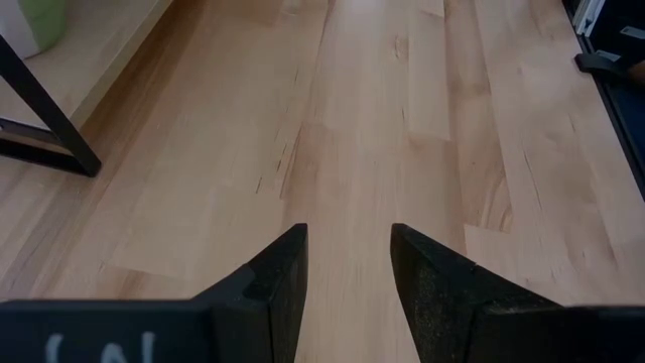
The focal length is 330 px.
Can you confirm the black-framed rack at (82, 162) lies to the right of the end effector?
no
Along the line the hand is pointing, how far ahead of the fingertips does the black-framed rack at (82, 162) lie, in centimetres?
about 8.8 centimetres
